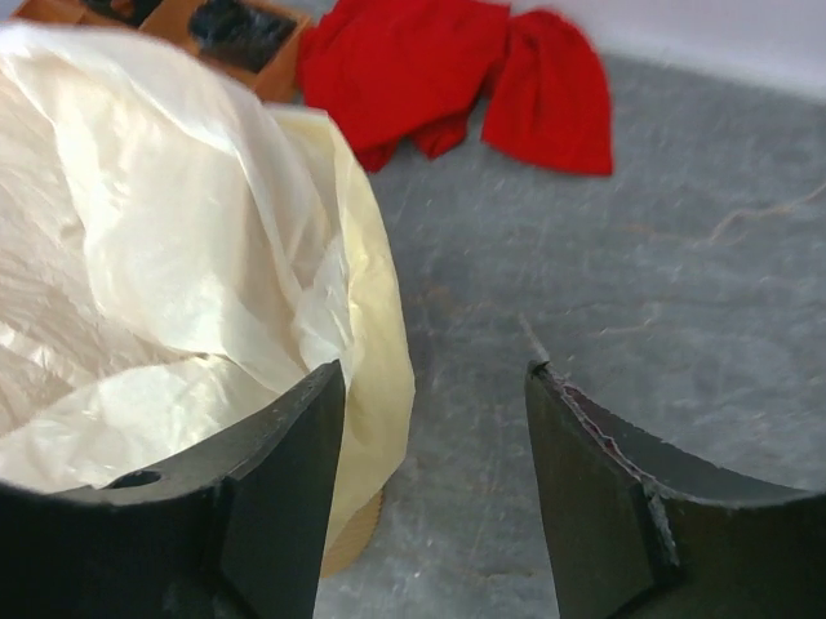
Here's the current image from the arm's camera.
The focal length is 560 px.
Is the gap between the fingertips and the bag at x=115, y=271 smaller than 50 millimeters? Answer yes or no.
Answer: No.
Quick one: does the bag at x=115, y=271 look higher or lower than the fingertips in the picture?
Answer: Higher.
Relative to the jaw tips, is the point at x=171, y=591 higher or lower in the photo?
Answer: Lower.
